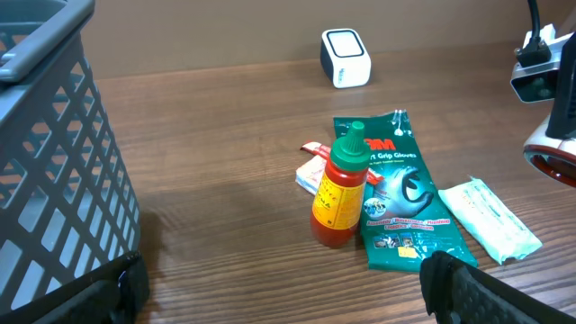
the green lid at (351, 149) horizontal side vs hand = right
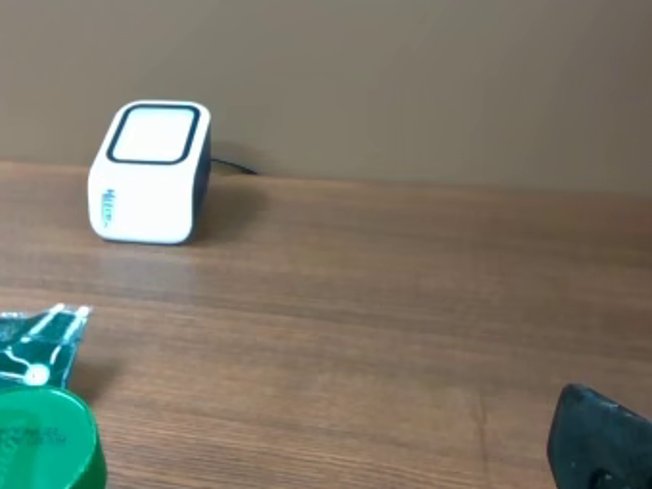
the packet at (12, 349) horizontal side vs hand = left
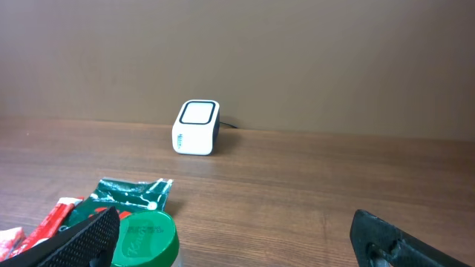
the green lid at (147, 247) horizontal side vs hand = left
